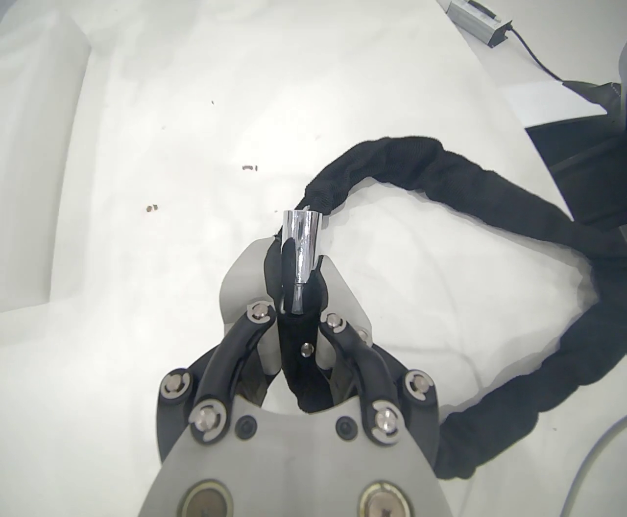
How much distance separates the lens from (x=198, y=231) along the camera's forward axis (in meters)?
0.17

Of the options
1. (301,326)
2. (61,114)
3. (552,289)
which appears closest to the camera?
(301,326)

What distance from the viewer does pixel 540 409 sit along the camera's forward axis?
0.10m

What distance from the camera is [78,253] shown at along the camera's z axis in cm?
17.3

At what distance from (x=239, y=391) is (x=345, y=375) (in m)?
0.03

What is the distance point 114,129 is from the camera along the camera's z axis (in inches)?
7.90

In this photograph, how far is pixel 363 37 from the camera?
0.651 ft

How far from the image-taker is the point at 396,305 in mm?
142

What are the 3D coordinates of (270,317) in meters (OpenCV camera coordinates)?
(-0.010, 0.019, 0.083)

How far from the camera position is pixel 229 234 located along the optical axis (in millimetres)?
164

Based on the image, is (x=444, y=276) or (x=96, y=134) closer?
(x=444, y=276)

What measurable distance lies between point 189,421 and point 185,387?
0.042 feet

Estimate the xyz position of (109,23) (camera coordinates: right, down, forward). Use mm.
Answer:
(-232, -292, 249)

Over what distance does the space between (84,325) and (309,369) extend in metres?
0.17

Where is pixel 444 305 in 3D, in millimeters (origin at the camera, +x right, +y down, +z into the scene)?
(87, 26, 139)

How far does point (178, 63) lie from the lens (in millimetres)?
213

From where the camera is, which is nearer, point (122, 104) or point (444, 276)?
point (444, 276)

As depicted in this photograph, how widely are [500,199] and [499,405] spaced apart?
0.372 feet

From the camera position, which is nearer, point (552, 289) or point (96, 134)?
point (552, 289)

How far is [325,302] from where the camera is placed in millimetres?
96

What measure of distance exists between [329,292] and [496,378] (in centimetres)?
11.6

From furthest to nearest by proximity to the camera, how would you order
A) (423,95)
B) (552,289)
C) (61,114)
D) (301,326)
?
(61,114)
(423,95)
(552,289)
(301,326)

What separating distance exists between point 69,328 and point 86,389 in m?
0.05
